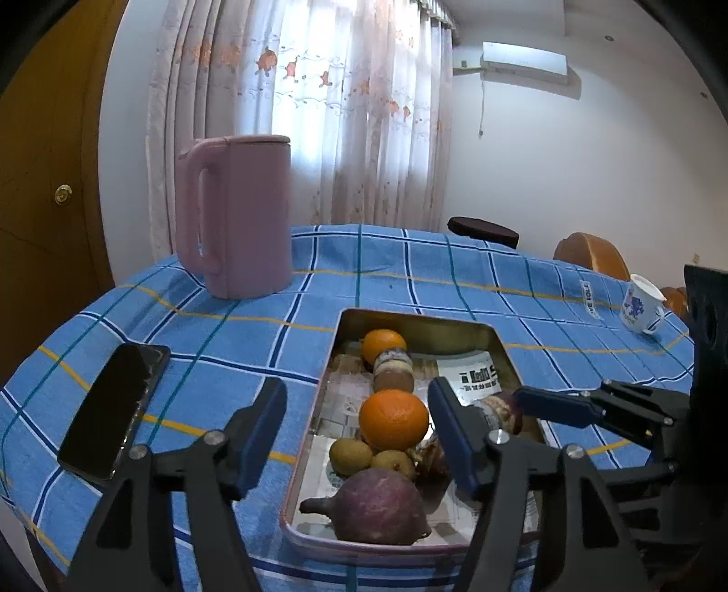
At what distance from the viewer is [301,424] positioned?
0.19m

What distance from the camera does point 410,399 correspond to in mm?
174

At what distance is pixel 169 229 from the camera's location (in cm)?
69.4

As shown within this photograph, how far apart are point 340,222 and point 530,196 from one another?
1838 millimetres

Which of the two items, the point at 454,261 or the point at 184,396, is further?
the point at 454,261

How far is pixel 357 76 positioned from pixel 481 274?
4.286 feet

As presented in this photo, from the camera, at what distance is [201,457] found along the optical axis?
0.06 m

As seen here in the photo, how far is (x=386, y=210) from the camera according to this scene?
1736 millimetres

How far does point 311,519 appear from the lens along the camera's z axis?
0.409ft

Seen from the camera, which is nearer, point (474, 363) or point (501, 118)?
point (474, 363)

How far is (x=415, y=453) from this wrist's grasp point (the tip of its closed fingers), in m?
0.07

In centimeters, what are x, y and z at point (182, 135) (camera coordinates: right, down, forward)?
(-52.4, -53.2, 59.0)

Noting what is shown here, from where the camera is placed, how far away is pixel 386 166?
1.57 meters

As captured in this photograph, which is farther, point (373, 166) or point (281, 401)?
point (373, 166)

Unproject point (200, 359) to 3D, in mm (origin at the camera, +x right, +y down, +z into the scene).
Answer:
(-148, 46, 233)

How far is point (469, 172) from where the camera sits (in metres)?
2.22

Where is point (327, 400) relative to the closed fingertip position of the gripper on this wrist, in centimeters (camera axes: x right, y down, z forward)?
(-2.2, 3.6, 8.1)

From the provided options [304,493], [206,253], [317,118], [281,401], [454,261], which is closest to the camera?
[281,401]

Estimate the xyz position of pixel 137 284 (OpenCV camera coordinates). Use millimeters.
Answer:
(-297, -36, 292)

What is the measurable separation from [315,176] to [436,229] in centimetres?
158.3

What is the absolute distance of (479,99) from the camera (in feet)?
6.00

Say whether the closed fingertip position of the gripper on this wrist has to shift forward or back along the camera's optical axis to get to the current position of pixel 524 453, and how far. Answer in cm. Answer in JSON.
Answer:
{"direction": "back", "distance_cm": 6.6}

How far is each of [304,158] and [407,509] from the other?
128.8cm

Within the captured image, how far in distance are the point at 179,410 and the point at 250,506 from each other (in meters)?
0.10

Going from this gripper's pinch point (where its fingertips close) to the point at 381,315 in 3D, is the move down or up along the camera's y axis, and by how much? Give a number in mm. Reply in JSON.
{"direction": "up", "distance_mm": 31}

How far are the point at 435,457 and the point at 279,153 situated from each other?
0.35 meters

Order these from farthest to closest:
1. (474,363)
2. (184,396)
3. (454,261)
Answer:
1. (454,261)
2. (474,363)
3. (184,396)
